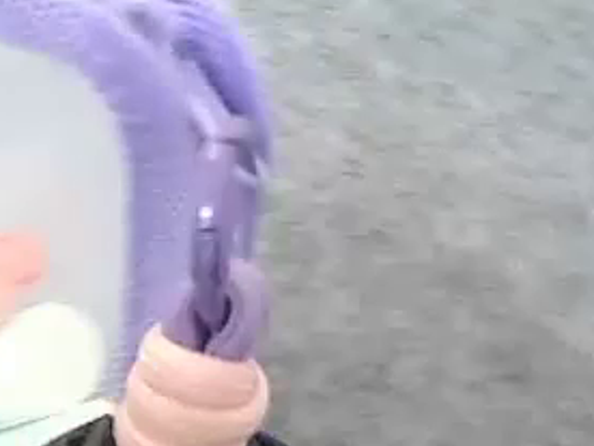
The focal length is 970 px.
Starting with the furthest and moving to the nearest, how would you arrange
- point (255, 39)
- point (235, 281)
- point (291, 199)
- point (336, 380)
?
point (255, 39) → point (291, 199) → point (336, 380) → point (235, 281)

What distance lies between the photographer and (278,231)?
342 millimetres

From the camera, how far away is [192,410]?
0.11 metres

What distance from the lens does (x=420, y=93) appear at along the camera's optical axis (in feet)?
1.24

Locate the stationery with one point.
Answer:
(31,360)

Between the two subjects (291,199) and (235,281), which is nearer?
(235,281)

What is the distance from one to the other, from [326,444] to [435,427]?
0.04m

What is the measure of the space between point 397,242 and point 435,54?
0.09 metres

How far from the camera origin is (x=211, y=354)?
0.11 metres

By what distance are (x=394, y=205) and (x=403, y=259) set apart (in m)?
0.02

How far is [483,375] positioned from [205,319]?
0.21 meters

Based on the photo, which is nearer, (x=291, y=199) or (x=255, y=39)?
(x=291, y=199)

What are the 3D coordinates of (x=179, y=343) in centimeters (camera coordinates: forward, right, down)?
(11.3, -1.4, 1.4)

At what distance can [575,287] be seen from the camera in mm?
332

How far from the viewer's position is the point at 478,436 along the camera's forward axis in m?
0.30

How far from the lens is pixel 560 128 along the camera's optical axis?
369mm

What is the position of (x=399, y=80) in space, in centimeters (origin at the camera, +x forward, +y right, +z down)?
(38.0, 3.9, -5.4)

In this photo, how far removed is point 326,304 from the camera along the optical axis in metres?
0.33
